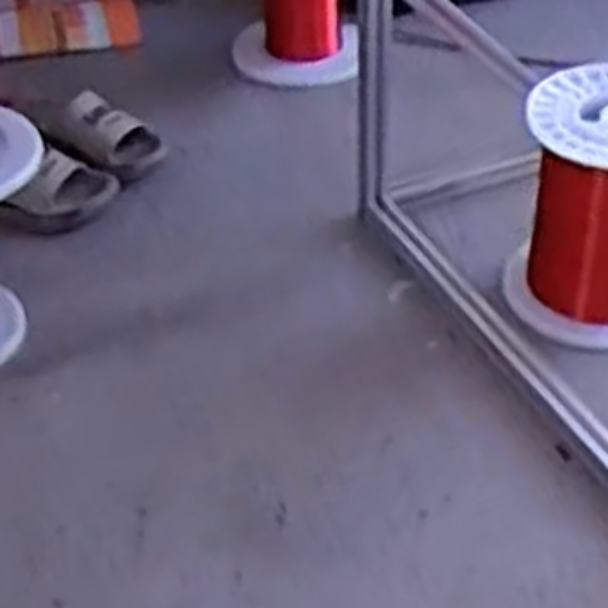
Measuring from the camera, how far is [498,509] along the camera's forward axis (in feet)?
4.138

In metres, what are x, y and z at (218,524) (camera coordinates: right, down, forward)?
(-0.082, 0.213, 1.283)

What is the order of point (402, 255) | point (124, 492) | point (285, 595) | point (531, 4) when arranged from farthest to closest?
1. point (531, 4)
2. point (402, 255)
3. point (124, 492)
4. point (285, 595)

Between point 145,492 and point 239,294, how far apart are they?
275 mm

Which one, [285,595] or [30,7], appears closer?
[285,595]

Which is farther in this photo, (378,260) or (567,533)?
(378,260)

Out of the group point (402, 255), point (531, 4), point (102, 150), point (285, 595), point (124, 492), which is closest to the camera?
point (285, 595)

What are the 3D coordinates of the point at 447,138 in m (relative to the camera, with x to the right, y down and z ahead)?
(0.184, -0.212, 1.725)

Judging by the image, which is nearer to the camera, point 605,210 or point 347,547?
point 347,547

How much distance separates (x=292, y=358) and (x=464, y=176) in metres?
0.392

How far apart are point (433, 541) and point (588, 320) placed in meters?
0.360

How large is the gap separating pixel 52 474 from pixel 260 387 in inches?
9.30

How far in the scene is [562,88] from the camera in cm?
142.5

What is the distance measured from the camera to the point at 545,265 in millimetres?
1460

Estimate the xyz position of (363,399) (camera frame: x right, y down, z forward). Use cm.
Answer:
(6.2, 10.0, 140.4)

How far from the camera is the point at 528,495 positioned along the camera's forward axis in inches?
50.23

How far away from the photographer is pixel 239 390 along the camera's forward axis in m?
1.423

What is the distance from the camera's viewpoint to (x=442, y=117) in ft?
5.699

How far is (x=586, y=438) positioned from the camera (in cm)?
132.9

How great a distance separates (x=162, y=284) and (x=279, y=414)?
21.8 cm

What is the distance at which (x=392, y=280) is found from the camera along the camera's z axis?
59.70 inches

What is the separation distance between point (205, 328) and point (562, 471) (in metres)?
0.423

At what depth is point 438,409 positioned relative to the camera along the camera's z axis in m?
1.387
